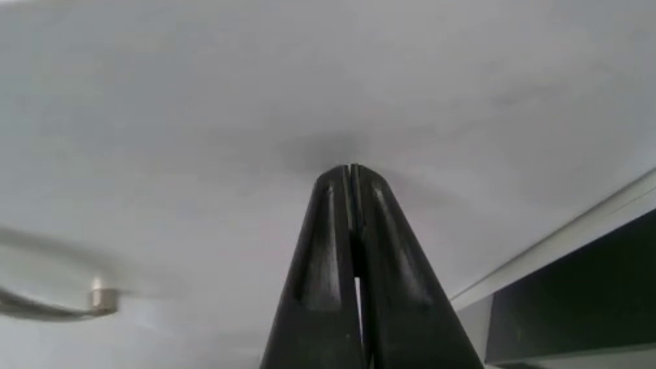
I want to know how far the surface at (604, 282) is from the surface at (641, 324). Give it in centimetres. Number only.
8.0

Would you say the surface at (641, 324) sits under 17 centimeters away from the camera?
No.

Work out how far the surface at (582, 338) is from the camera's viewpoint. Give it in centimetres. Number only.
50.6

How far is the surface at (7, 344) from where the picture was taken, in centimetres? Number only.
88.3

